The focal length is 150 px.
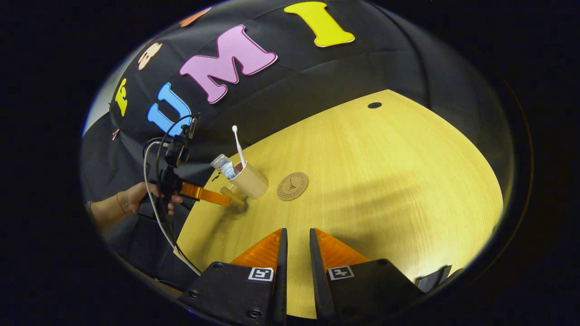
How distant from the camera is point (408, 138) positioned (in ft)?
0.786

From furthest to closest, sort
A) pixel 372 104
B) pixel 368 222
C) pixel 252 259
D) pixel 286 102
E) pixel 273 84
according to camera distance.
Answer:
pixel 286 102
pixel 273 84
pixel 372 104
pixel 368 222
pixel 252 259

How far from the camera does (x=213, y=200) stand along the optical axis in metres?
0.306

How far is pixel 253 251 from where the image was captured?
101 mm

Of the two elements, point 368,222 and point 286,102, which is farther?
point 286,102

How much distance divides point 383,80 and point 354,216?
0.628 m

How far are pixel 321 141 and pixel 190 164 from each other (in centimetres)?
88.6

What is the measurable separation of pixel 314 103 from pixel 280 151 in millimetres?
281

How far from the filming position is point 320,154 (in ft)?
1.279

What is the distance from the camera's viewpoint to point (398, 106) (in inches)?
12.90

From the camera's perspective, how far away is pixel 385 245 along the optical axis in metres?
0.142

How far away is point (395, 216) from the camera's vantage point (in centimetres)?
16.5

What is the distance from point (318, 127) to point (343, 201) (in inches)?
13.95

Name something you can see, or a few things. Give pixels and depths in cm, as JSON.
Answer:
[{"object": "cup", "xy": [248, 181], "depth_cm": 36.7}]

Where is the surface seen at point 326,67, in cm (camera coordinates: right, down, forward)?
(13.5, -43.4, 42.2)

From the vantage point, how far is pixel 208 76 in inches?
16.27

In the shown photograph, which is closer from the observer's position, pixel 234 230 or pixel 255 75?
pixel 234 230

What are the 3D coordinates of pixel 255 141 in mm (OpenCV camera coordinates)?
(-186, -155, 737)
